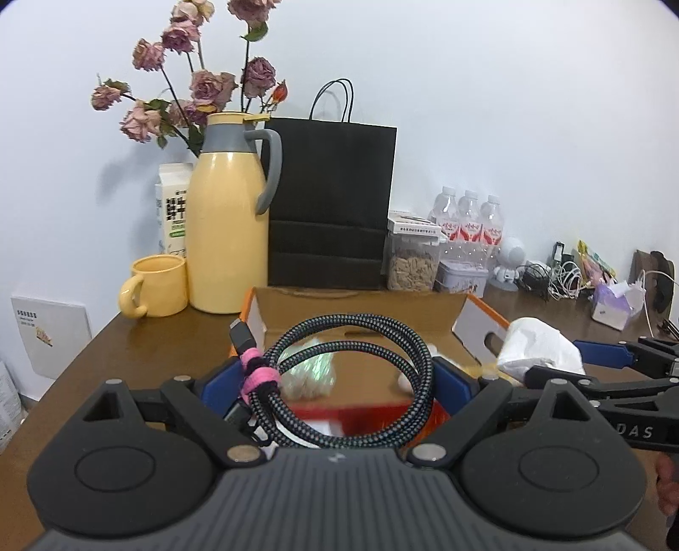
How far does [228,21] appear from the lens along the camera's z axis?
51.1 cm

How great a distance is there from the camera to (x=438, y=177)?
69.1 centimetres

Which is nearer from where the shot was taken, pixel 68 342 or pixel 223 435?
pixel 223 435

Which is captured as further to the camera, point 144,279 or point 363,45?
point 363,45

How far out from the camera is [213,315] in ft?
1.55

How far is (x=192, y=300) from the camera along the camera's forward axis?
481 millimetres

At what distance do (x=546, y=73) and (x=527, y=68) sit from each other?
0.245 feet

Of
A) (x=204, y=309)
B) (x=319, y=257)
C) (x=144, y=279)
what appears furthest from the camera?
(x=319, y=257)

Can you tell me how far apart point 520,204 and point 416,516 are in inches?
34.19

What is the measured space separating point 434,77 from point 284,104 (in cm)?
35.3

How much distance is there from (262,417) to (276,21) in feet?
2.54

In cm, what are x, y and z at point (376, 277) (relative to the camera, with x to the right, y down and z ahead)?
(7.8, -1.2, 63.3)

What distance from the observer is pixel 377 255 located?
24.42 inches

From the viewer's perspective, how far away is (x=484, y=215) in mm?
708

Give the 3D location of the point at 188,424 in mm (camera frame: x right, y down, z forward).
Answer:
(-38, 36, 69)

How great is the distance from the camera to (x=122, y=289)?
381 millimetres

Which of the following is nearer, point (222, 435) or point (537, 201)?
point (222, 435)

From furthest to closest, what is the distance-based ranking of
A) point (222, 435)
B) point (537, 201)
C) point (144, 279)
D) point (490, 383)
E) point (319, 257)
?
point (537, 201)
point (319, 257)
point (144, 279)
point (490, 383)
point (222, 435)

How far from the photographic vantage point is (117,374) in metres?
0.30

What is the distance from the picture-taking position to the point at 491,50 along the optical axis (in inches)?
22.63

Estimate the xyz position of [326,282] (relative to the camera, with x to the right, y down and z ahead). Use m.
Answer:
(-0.023, -0.002, 0.631)

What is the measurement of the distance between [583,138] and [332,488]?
1073 millimetres

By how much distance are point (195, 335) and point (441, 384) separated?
0.38 meters
